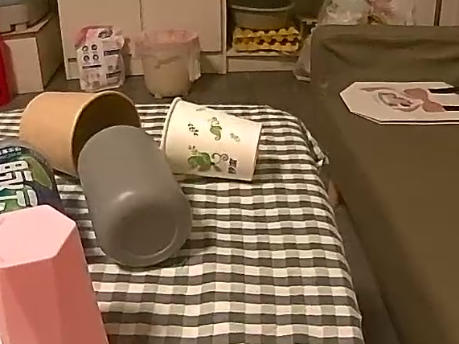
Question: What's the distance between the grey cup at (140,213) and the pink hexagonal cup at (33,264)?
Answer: 0.115 m

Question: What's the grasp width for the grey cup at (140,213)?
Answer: 0.063 m

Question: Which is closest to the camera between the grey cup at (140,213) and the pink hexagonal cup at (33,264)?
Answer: the pink hexagonal cup

